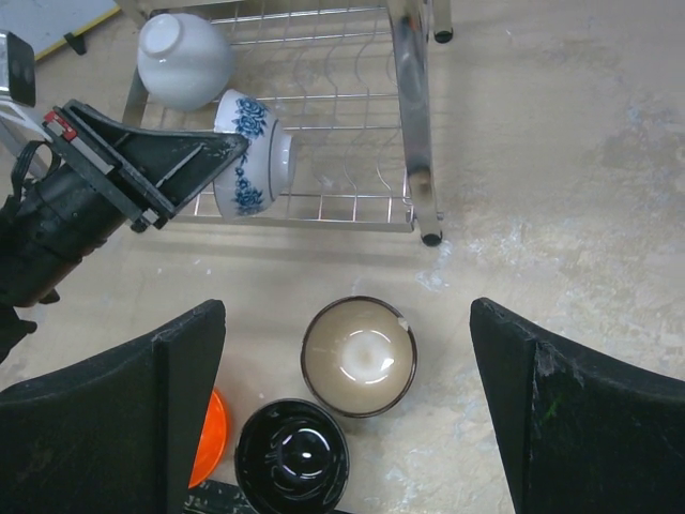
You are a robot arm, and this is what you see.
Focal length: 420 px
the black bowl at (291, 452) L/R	left
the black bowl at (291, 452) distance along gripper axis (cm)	4
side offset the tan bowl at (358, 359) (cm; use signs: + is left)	-1
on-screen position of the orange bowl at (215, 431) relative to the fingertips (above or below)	below
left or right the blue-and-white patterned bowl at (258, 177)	left
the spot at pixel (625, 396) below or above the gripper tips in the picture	below
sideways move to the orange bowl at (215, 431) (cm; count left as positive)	+14
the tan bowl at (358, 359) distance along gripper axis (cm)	12
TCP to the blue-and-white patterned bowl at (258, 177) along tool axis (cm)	20
